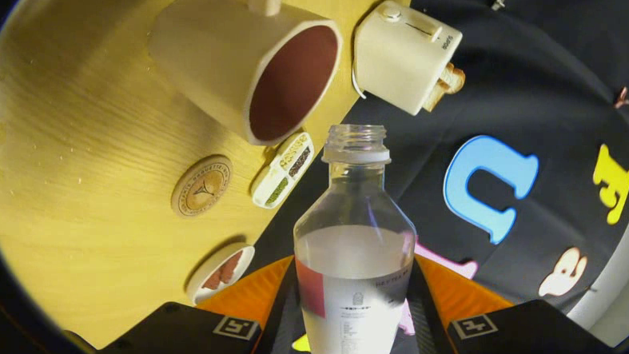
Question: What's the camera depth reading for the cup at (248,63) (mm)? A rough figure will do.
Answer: 81 millimeters

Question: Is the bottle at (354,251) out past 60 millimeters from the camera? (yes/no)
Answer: yes

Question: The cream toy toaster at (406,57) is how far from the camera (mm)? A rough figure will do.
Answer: 328 millimeters

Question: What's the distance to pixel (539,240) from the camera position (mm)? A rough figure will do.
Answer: 589 millimeters

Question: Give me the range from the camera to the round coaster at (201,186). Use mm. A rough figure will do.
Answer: 246 millimeters

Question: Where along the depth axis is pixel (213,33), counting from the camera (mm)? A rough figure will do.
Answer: 87 millimeters

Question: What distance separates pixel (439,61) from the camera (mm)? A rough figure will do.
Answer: 307 millimeters

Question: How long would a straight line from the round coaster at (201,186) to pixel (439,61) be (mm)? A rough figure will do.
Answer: 354 millimeters

